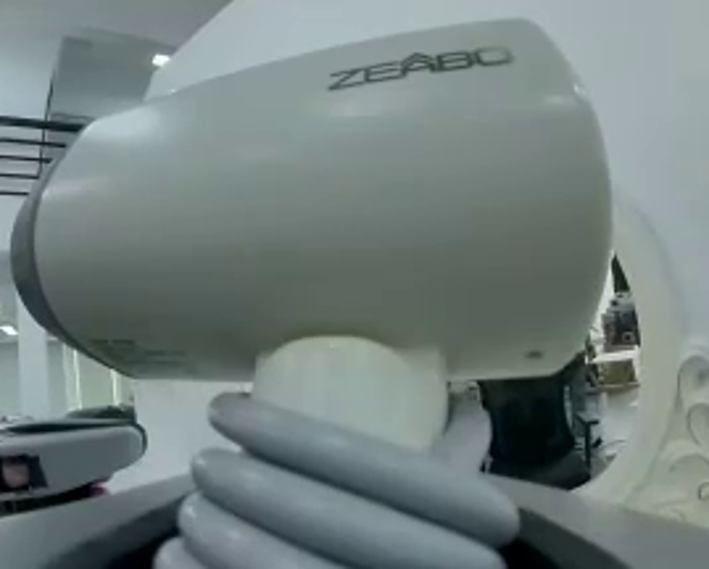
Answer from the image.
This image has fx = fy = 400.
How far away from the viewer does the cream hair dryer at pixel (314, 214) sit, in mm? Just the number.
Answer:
75
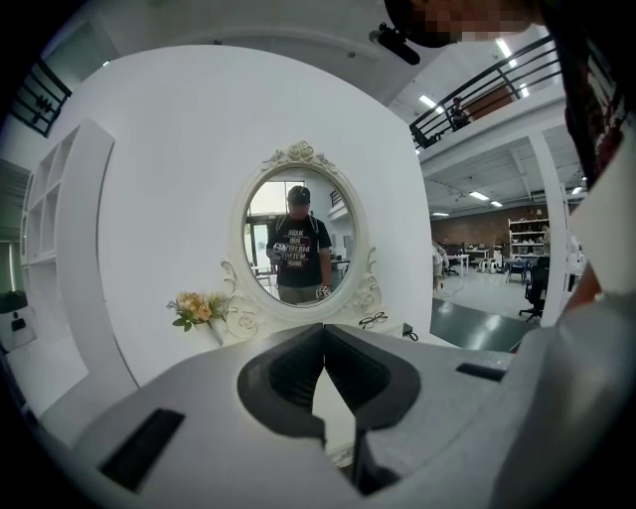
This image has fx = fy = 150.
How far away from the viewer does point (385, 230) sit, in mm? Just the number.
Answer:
674
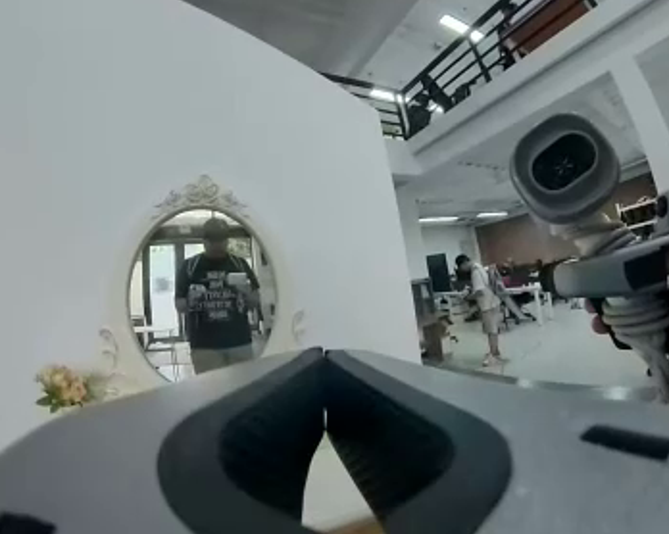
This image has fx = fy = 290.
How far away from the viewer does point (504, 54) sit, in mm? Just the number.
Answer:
2374
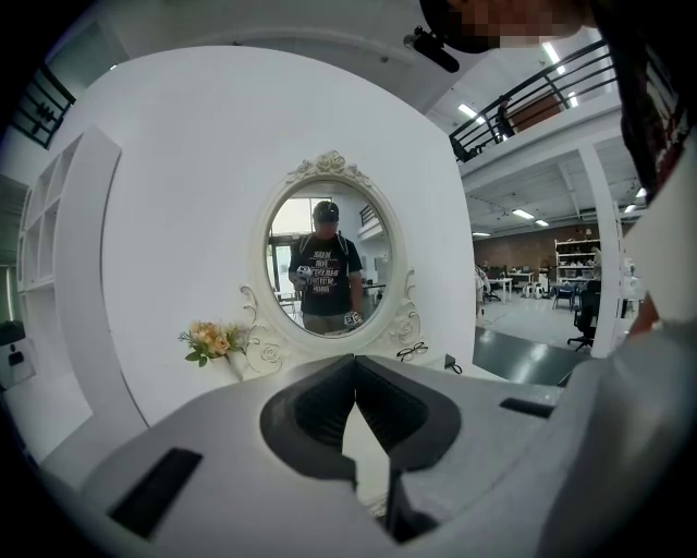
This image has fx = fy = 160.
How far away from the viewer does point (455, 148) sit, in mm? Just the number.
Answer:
2545
